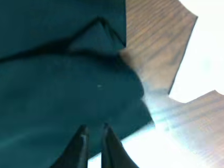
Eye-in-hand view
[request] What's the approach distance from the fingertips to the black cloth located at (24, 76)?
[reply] Still 144mm.
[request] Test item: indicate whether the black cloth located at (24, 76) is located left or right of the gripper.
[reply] Left, I think.
